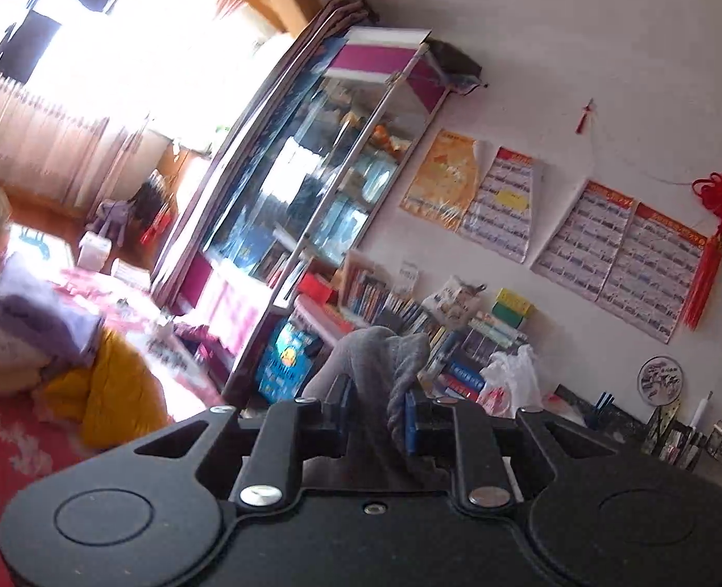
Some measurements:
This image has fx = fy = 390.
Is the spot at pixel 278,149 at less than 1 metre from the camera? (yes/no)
No.
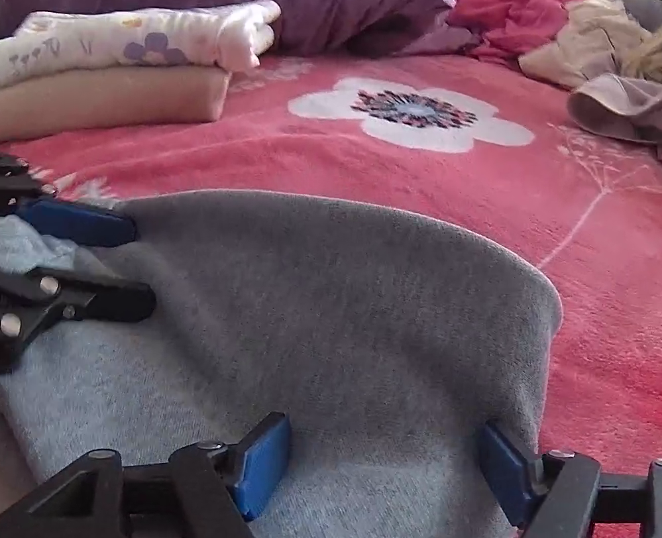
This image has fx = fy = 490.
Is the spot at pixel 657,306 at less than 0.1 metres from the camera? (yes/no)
No.
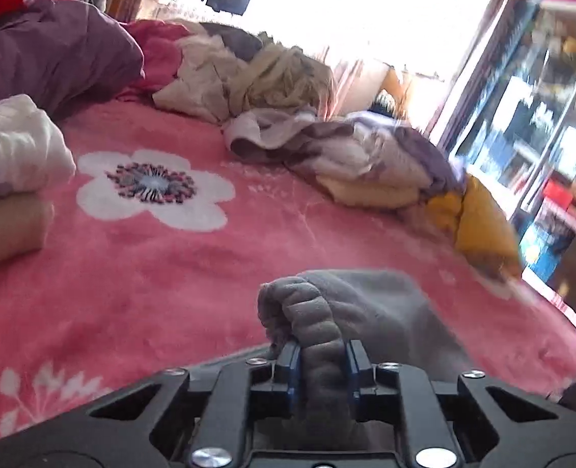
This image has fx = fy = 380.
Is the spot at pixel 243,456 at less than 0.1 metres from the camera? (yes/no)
Yes.
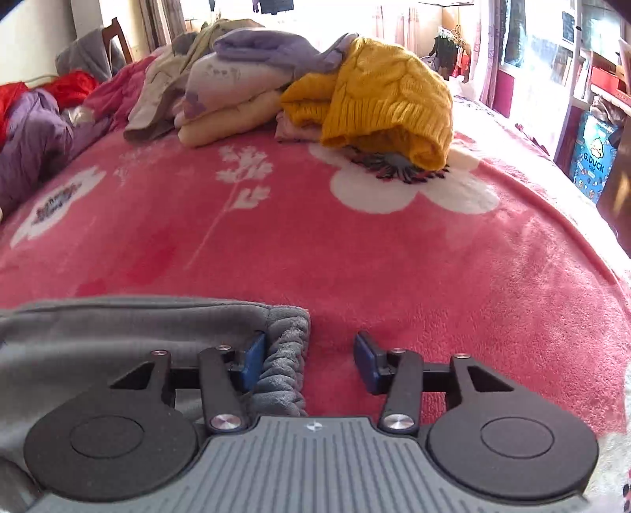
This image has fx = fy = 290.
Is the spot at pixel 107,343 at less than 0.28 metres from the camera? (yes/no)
Yes.
